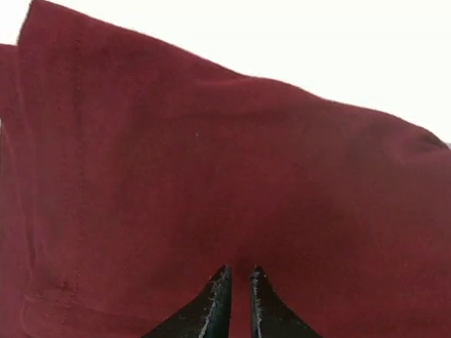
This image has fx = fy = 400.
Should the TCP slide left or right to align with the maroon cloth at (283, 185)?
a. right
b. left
a
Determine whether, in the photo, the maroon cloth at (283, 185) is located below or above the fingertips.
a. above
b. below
a
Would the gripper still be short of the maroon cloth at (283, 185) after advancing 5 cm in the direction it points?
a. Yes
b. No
b
